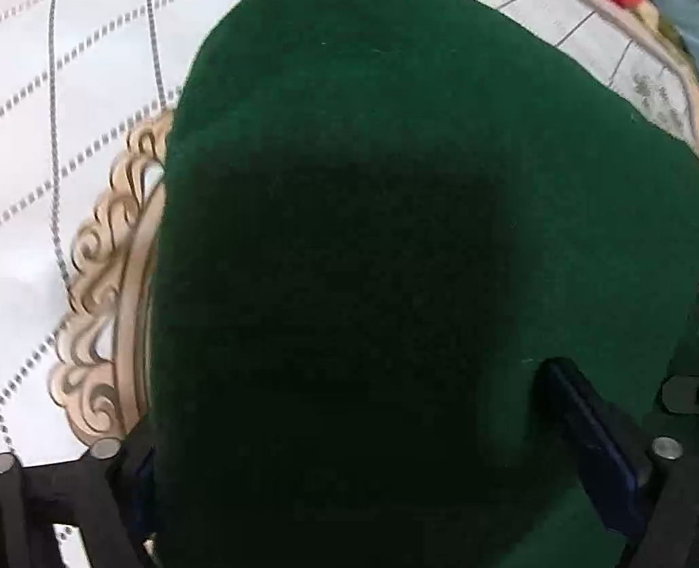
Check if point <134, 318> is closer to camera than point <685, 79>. Yes
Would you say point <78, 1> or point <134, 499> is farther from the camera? Point <78, 1>
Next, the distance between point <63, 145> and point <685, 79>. 25.3 in
